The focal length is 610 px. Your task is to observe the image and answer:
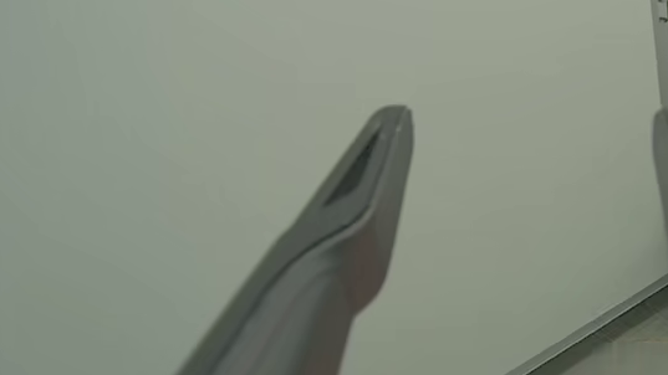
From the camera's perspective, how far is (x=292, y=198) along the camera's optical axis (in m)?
0.655

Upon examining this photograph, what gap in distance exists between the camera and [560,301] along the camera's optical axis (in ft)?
2.630

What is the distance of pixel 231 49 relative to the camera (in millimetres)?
584

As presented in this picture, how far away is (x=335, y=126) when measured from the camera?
2.088 feet

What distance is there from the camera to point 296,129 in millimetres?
630

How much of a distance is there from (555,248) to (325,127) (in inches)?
14.01

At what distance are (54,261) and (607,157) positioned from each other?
0.614m

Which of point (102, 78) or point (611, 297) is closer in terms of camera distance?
point (102, 78)

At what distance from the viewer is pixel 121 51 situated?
1.852 ft

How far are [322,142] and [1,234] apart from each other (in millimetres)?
280

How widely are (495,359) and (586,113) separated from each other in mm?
355

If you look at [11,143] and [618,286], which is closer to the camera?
[11,143]

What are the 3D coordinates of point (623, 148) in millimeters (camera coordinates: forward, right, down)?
(739, 380, -50)

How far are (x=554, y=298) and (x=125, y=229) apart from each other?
524mm

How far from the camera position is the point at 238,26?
576mm

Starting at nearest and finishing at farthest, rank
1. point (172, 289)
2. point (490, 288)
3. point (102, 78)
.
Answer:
point (102, 78) → point (172, 289) → point (490, 288)

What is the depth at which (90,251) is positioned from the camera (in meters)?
0.630

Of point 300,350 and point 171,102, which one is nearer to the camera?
point 300,350

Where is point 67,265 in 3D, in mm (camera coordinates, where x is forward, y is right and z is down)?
(631, -231, 68)

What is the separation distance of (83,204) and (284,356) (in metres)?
0.576

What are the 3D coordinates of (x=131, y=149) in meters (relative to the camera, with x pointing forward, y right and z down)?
(0.602, -0.173, -0.036)

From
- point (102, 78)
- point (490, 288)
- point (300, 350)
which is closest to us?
point (300, 350)

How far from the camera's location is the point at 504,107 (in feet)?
2.214
